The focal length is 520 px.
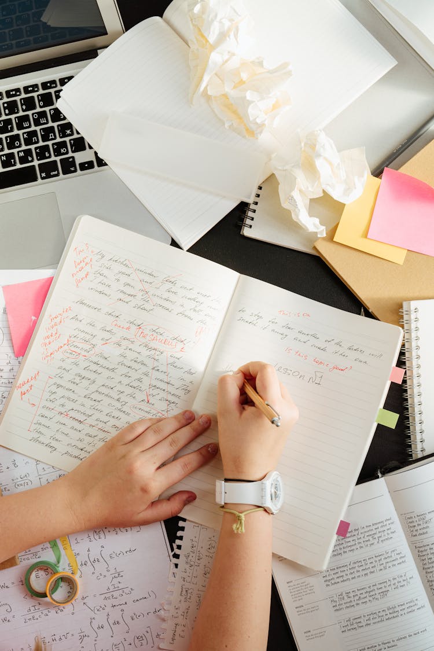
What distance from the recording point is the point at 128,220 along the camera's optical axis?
0.78m

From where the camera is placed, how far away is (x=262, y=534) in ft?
2.21

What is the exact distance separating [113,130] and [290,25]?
31 centimetres

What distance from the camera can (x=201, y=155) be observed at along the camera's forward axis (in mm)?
771

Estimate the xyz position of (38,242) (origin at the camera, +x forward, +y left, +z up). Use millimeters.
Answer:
(775, 264, 123)

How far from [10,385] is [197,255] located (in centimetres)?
34

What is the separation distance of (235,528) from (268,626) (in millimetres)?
159

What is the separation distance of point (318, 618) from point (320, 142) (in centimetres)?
65

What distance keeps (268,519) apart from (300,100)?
1.95ft

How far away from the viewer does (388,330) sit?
749 millimetres

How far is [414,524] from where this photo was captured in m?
0.74

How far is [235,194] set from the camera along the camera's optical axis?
0.77 meters

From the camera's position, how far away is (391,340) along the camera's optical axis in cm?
75

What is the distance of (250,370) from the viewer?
2.35ft

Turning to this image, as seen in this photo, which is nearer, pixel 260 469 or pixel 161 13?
pixel 260 469

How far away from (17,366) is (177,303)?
0.25m

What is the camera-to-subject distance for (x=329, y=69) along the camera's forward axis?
0.77 meters

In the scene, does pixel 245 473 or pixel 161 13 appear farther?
pixel 161 13

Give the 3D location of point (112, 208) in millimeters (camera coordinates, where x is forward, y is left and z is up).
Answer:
(775, 155, 173)

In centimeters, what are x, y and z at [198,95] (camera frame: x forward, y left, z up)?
(77, 3, 34)
